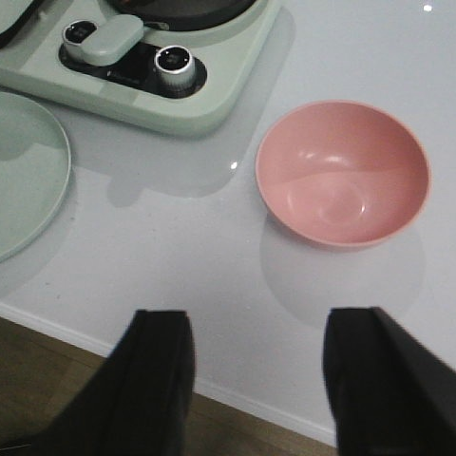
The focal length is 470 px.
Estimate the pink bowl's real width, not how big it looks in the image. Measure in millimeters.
roughly 131 millimetres
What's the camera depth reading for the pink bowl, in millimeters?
roughly 407 millimetres
